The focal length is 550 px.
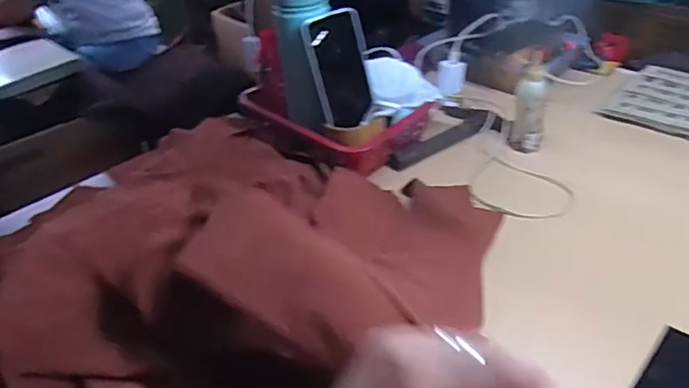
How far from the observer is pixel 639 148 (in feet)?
2.477

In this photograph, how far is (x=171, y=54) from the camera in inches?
68.55

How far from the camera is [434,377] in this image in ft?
0.904

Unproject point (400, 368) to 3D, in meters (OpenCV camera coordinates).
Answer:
(0.029, 0.091, 0.287)

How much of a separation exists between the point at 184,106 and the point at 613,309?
4.552ft

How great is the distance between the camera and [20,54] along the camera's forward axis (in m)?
1.564

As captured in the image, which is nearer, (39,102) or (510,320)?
(510,320)

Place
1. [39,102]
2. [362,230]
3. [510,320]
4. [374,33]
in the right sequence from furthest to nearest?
[374,33]
[39,102]
[362,230]
[510,320]

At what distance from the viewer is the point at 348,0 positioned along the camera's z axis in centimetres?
216.6

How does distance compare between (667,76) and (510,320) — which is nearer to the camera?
(510,320)

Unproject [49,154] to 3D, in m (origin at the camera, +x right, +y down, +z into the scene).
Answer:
(-0.648, -0.088, 1.232)

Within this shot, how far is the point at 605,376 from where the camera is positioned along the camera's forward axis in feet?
1.626

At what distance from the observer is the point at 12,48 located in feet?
5.072

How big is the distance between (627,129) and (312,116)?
1.486ft

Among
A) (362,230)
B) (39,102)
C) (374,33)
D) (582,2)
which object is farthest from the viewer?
(374,33)

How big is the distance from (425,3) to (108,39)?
1.179m

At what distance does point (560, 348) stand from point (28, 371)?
0.471m

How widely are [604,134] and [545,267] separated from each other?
0.280 m

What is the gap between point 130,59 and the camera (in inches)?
71.29

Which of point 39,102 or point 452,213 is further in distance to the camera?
point 39,102

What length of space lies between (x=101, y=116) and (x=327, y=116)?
2.436 ft

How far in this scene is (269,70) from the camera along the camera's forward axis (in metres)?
0.828

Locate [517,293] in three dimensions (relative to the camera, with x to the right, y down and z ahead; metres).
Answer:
(0.184, 0.105, 0.582)
